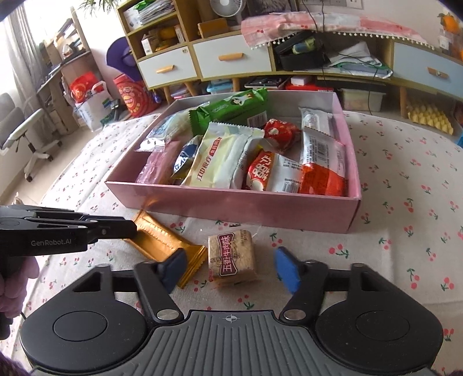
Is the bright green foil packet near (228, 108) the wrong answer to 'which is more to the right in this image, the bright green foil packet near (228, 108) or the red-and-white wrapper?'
yes
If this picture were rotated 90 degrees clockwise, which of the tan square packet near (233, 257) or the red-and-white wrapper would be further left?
the tan square packet
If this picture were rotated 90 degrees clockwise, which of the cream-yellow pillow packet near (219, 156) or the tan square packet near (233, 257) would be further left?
the tan square packet
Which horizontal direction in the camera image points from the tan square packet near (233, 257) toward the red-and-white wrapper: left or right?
right
